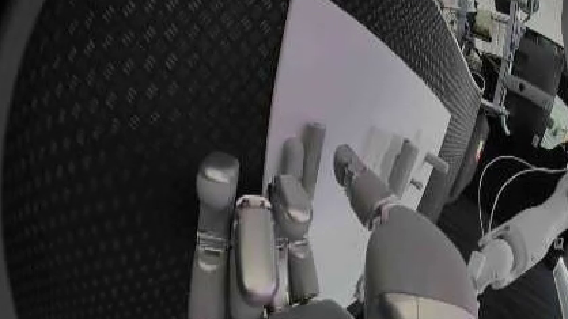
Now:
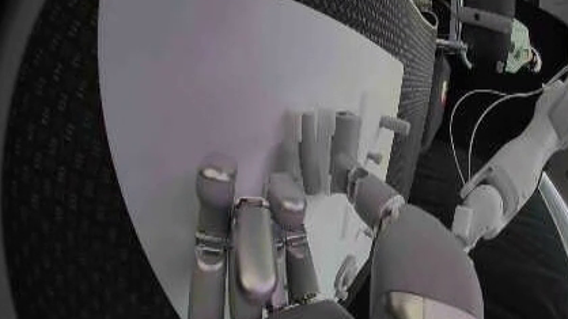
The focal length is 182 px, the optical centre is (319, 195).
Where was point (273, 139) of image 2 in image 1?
[363, 138]
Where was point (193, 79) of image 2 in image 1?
[335, 77]
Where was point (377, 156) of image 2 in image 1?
[418, 183]
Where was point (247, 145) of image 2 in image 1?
[349, 136]
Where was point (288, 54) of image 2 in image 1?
[384, 86]
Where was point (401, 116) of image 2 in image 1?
[441, 157]
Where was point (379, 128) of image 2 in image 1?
[424, 161]
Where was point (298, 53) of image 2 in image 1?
[389, 87]
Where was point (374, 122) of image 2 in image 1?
[420, 155]
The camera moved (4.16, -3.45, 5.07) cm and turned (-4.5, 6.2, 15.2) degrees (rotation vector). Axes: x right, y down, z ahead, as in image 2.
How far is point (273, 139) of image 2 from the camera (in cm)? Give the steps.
In image 1: (363, 138)
Lens distortion: too large to triangulate
Estimated depth ≈ 12.3 cm
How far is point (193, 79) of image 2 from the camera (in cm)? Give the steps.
In image 1: (335, 77)
Lens distortion: too large to triangulate
Estimated depth ≈ 7.2 cm
